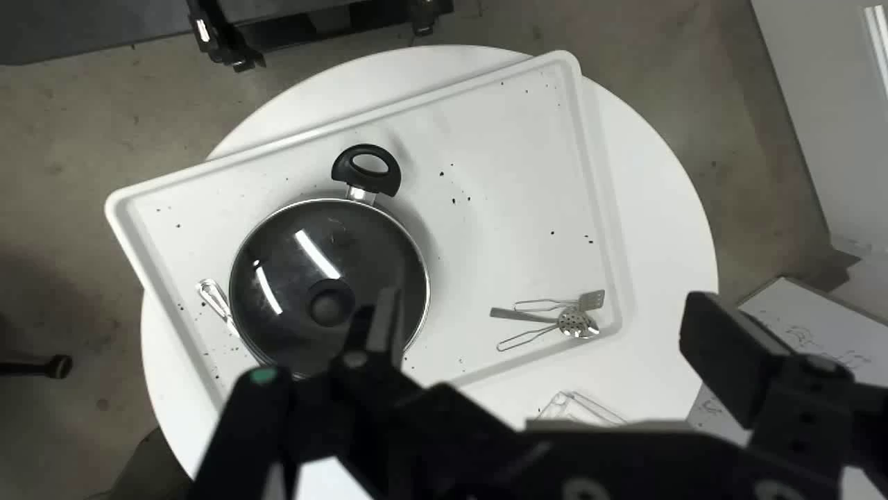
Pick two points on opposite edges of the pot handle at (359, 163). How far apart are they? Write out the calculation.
Real size ≈ 8.1 cm
Opposite edges: (338, 156), (400, 178)
Size in pixels = √((400 - 338)² + (178 - 156)²) = 66 px
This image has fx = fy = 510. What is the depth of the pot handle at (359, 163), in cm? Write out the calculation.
Distance = focal length × real size / size in pixels = 510 × 8.1 / 66 = 62.6 cm
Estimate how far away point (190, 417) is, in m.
0.790
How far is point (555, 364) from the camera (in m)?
0.823
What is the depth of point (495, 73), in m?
0.687
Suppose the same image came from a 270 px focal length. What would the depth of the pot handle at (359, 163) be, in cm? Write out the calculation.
Distance = focal length × real size / size in pixels = 270 × 8.1 / 66 = 33.1 cm
